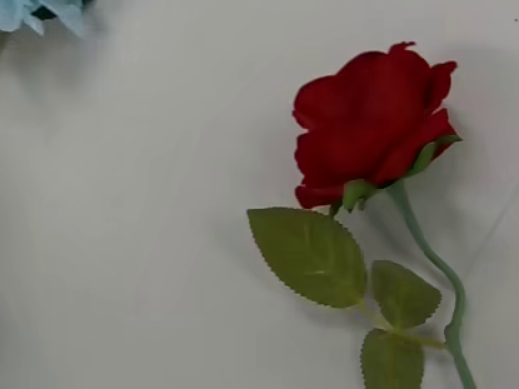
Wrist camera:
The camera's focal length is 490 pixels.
Q: Please work out how wide the broad green leaf at (400, 297) is.
A: around 0.033 metres
Q: I need to know which is nearer the camera, the red flower or the thin green stem at (452, 332).
A: the red flower
Q: I'd like to know the distance between the broad green leaf at (400, 297) and the thin green stem at (452, 332).
A: around 0.039 metres
